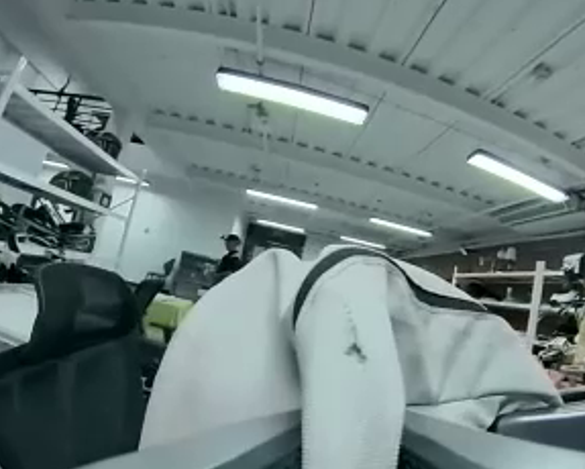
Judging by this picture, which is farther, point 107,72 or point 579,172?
point 107,72

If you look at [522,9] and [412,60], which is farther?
[412,60]

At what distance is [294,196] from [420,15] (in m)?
3.641

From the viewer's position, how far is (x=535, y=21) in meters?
1.328

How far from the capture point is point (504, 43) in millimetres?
1597

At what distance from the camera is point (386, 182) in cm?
417.5

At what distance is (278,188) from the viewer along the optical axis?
5.179m

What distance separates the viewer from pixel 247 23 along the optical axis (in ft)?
6.979

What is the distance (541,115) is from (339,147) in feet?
7.923

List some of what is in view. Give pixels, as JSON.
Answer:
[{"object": "bag", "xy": [298, 337]}]

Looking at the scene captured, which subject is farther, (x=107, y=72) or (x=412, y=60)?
(x=107, y=72)

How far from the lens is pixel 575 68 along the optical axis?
1.470 m

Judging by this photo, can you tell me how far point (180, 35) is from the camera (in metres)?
2.166

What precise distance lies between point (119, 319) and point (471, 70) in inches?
102.40

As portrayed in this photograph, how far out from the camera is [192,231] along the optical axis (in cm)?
621.4

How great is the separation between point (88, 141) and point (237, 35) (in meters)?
1.457

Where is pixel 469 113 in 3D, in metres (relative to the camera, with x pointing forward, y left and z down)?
(2.140, -1.390, -1.004)

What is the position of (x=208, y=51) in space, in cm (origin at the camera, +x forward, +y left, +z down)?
(264.1, 80.3, -167.0)
